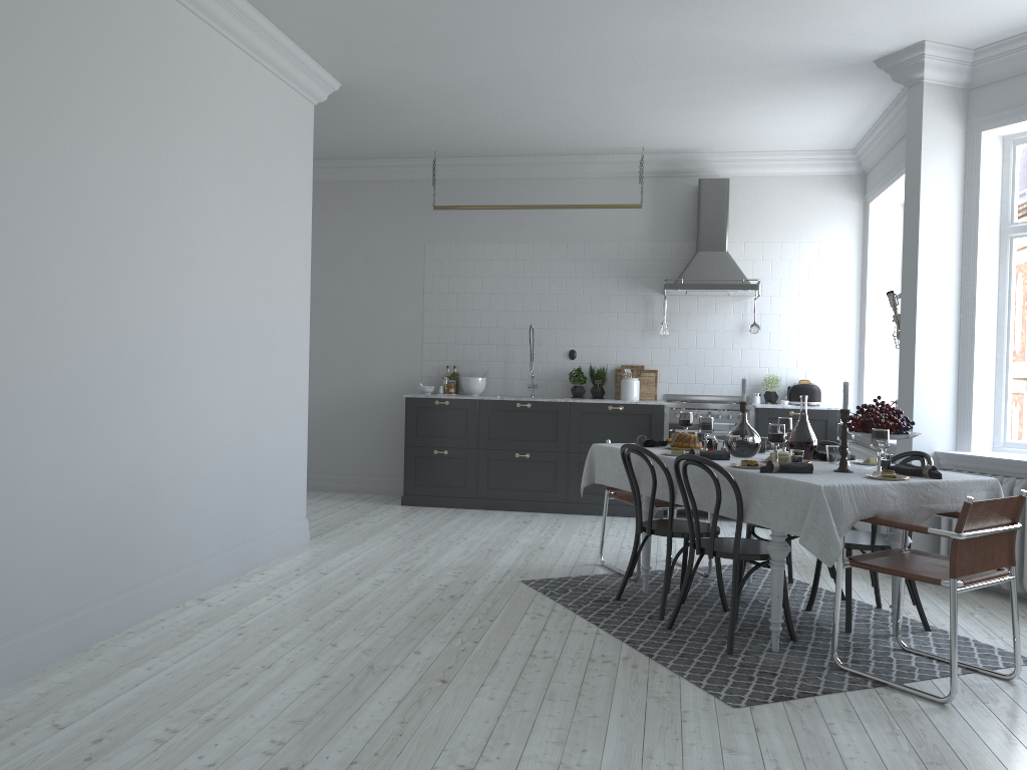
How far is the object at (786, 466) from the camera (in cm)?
414.2
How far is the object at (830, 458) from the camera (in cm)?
485.5
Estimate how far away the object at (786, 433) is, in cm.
510.2
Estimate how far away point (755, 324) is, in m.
8.214
